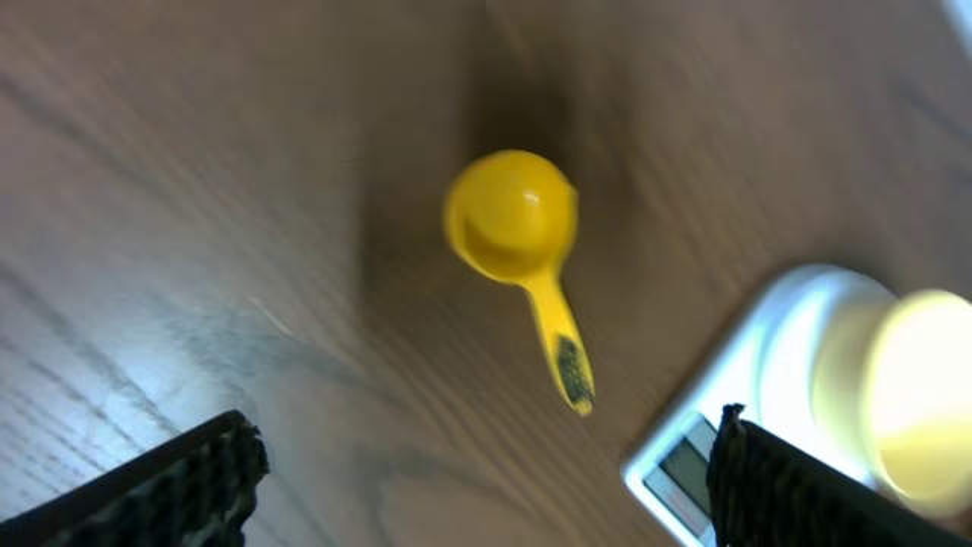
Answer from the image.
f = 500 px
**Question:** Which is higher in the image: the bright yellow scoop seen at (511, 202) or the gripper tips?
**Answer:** In the image, the bright yellow scoop seen at (511, 202) appears higher than the gripper tips.

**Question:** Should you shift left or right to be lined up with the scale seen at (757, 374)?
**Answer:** In this image, the scale seen at (757, 374) sits on the gripper's right.

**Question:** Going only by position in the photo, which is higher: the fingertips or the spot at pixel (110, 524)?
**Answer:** The fingertips are higher in the photo.

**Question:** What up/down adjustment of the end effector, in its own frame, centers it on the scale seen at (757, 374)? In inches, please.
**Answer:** In the gripper's own frame, the vertical correction needed to align with the scale seen at (757, 374) is 4.7 inches down.

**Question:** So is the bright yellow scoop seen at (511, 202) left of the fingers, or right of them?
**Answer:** To grasp the bright yellow scoop seen at (511, 202), the jaws have to slide right.

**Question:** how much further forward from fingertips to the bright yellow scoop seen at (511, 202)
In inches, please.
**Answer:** Along the tool axis, the bright yellow scoop seen at (511, 202) sits beyond the tool tip by 7.1 inches.

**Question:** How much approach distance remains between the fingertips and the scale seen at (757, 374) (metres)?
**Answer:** Only counting the approach direction, the scale seen at (757, 374) is forward of the fingertip plane by 0.178 metres.

